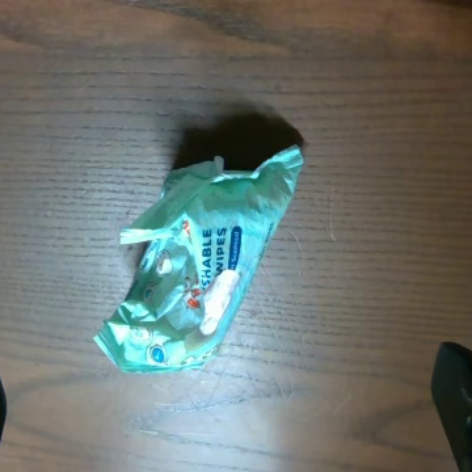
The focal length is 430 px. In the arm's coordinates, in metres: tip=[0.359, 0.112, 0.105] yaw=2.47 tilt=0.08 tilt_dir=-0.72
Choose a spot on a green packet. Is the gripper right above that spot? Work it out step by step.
Green packet: at (206, 227)
Going straight down, the gripper lands at: (222, 243)
Error right in the image: about -0.006 m
Error up in the image: about 0.006 m
Image right, in the arm's axes = (cos(yaw), sin(yaw)) = (cos(2.47), sin(2.47)) = (-0.783, 0.622)
Image up, in the arm's axes = (-sin(yaw), cos(yaw)) = (-0.622, -0.783)
Move = error right * image right + error up * image up = -0.006 * (-0.783, 0.622) + 0.006 * (-0.622, -0.783) = (0.001, -0.008) m
Goal = tip + move = (0.359, 0.112) + (0.001, -0.008) = (0.360, 0.104) m
Length of the move = sqrt(0.001^2 + (-0.008)^2) = 0.008 m
Lined up (within 0.02 m)? 0.008 < 0.02, so yes
